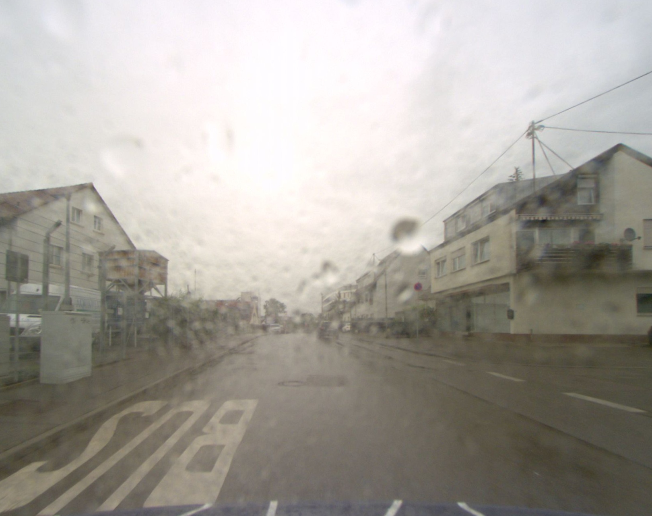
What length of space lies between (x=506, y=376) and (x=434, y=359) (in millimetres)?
4155

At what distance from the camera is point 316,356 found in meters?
15.2

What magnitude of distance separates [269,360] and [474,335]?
49.1ft

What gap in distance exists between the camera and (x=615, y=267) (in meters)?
18.7

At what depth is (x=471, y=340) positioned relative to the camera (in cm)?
2285

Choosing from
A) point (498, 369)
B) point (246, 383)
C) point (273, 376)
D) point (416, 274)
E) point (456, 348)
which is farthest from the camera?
point (416, 274)

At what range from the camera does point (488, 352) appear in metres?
17.1

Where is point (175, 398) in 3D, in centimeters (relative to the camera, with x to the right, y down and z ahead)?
(-318, 291, 697)

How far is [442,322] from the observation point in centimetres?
2947

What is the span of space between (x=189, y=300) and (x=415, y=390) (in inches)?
505

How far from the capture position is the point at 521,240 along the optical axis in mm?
24549

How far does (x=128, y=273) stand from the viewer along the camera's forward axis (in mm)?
18040

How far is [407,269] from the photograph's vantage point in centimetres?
4984

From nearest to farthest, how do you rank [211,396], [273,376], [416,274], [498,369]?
[211,396]
[273,376]
[498,369]
[416,274]

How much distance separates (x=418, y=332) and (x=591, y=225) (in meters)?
12.5

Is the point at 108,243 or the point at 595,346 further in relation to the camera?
the point at 108,243

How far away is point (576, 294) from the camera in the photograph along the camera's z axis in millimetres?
20200

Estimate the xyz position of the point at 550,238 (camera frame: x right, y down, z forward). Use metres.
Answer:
(11.20, -0.74, 20.97)

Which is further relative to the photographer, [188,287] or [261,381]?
[188,287]

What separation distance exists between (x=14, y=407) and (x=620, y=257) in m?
22.9

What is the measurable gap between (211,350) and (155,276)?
6.04 m

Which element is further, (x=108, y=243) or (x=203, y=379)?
(x=108, y=243)

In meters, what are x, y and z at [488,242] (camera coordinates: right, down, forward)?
(9.19, -0.68, 23.36)
